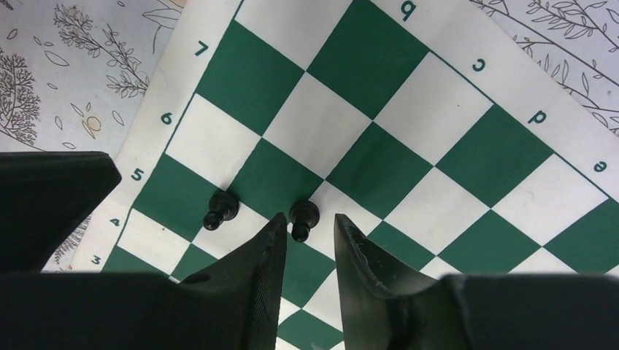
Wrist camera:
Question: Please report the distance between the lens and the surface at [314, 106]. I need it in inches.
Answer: ~5.6 inches.

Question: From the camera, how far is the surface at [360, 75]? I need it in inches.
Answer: ~5.3 inches.

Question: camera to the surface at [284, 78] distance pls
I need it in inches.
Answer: ~5.5 inches.

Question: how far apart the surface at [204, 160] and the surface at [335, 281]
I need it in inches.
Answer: ~3.9 inches.

